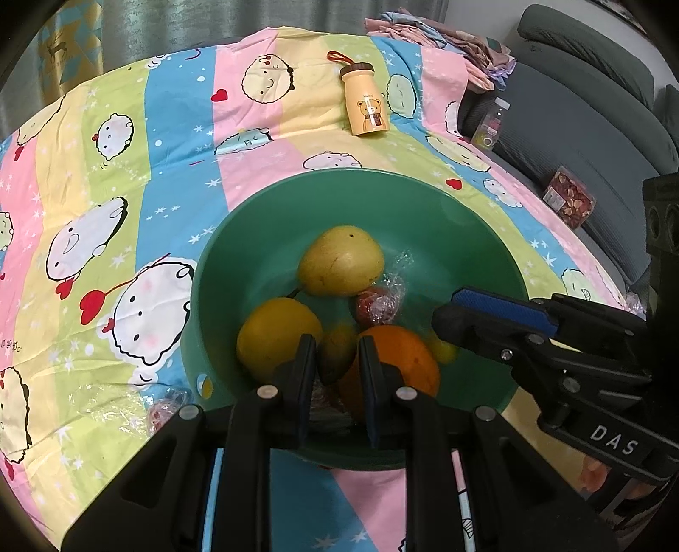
**Question:** Tell me how far into the scene pixel 226,380 sits, measured from the camera. Use meters.
**Answer:** 0.107 meters

**Question:** How far is it from pixel 410,204 over to pixel 132,325 in meters?
**Answer:** 0.268 meters

**Question:** I need to know which of pixel 216,246 and pixel 410,204 is farther from the camera.
**Answer:** pixel 410,204

**Question:** If you stretched a string from pixel 446,256 straight to pixel 216,246, how long would it be in meters?
**Answer:** 0.182 meters

**Question:** i need the depth for pixel 266,288
Use meters.
**Answer:** 0.198 meters

**Question:** distance from camera to pixel 446,256 in meters?
**Answer:** 0.215 meters

**Question:** closer to camera: pixel 132,325 or pixel 234,420?
**Answer:** pixel 234,420

**Question:** Give the 3D distance separating pixel 234,420 and pixel 226,380. Use meters.
**Answer:** 0.051 meters

